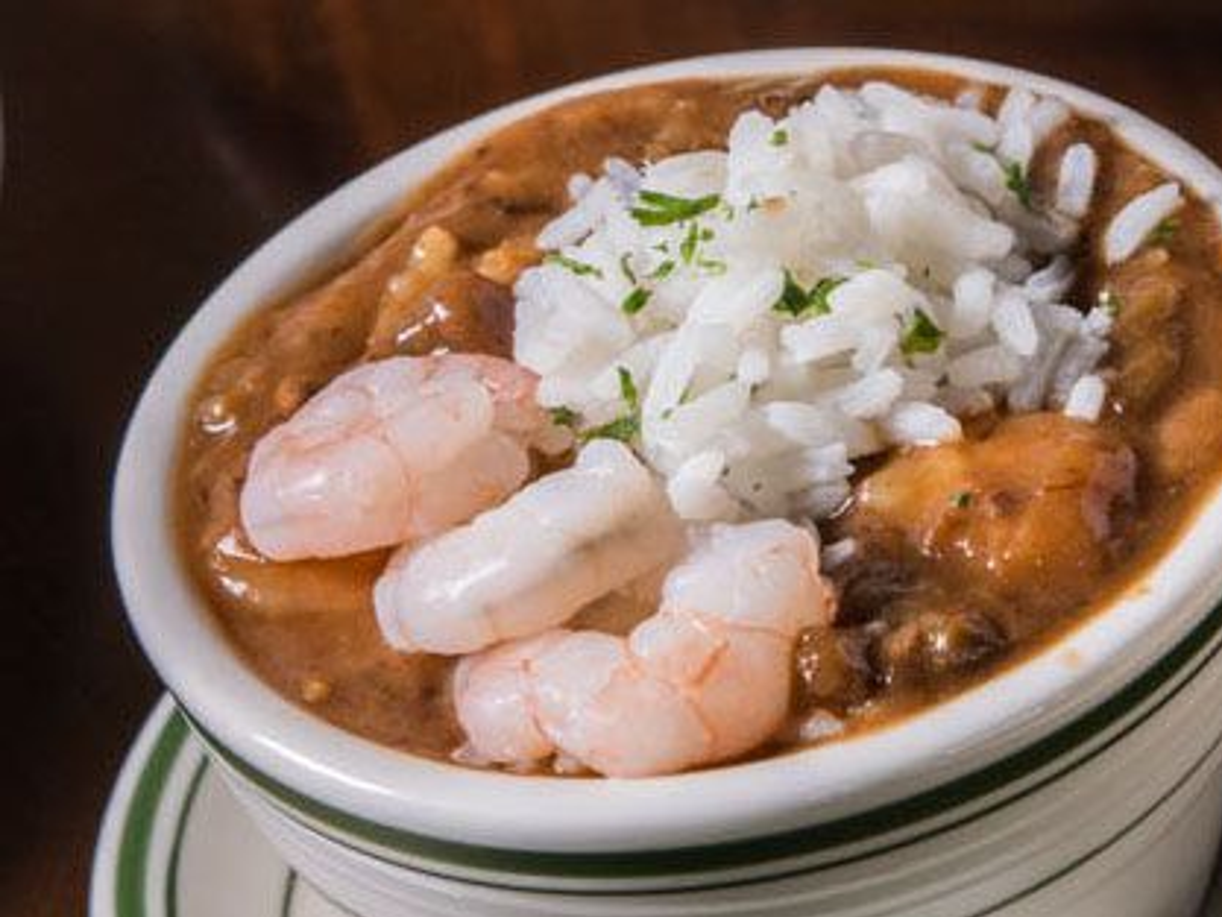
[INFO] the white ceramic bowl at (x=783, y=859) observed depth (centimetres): 31.2
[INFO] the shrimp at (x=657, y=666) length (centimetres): 3.4
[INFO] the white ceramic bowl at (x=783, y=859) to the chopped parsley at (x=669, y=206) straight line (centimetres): 7.3
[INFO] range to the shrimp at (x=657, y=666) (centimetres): 31.2
